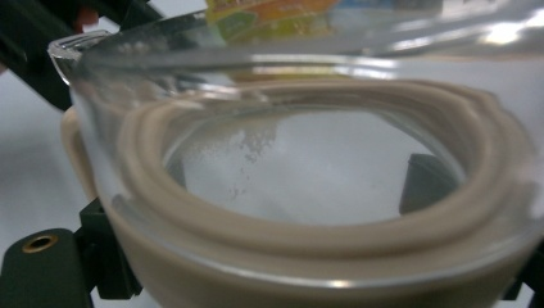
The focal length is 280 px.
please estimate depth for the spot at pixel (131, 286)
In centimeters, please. Approximately 7.1 cm.
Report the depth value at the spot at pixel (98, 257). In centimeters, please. The camera is 6.8 cm from the spot at pixel (98, 257).
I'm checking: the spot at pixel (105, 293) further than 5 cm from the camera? yes
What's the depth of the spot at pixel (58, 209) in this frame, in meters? It's roughly 0.181 m from the lens.
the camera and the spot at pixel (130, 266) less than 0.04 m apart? no
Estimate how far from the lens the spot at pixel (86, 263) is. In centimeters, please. It's roughly 6.4 cm from the lens.
